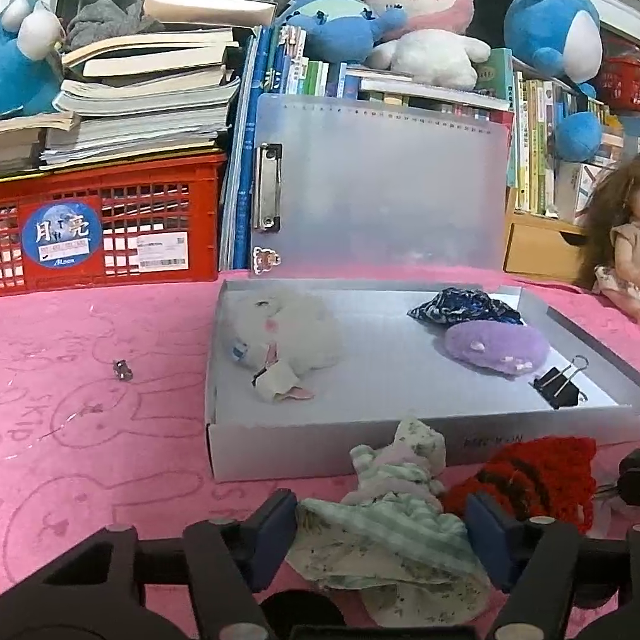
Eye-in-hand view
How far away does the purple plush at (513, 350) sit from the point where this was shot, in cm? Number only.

33.9

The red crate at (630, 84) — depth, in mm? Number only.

599

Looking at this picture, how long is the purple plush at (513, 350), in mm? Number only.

84

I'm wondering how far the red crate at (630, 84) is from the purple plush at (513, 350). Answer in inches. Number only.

25.1

